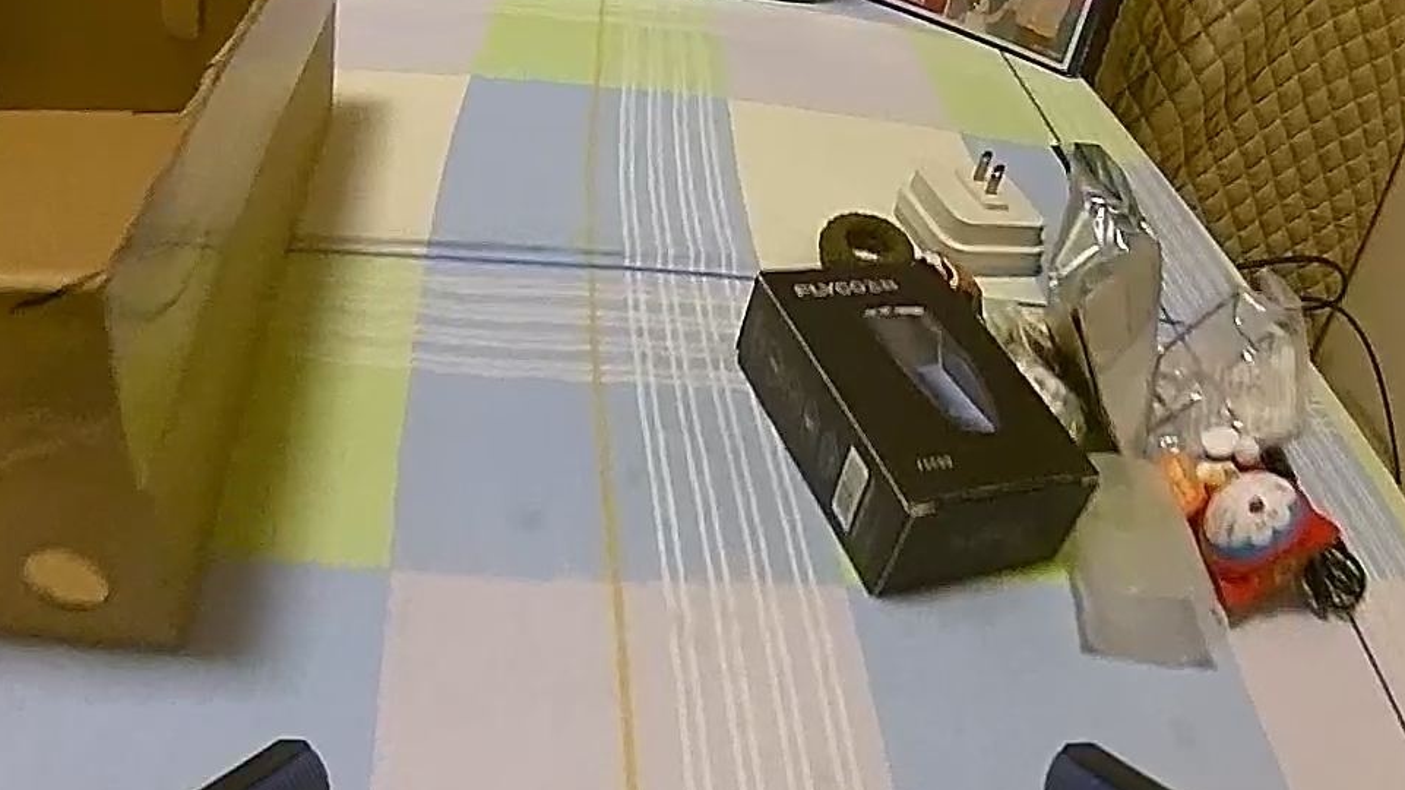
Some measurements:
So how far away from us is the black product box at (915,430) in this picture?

13.9 inches

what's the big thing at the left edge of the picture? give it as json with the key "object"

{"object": "open cardboard box"}

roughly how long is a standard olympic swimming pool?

An Olympic swimming pool is 50 metres long.

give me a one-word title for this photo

clutter

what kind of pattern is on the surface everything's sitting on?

It's a pastel patchwork of checks and stripes in blue, green, cream and pink.

